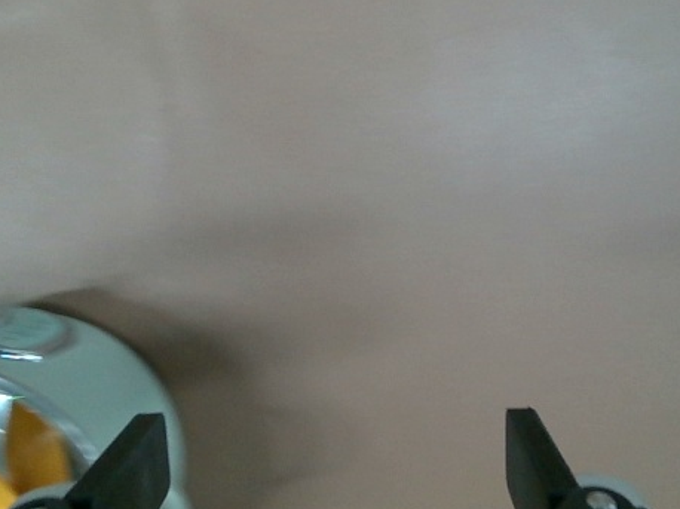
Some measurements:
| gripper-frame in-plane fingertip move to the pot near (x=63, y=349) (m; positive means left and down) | [0.213, 0.069] |
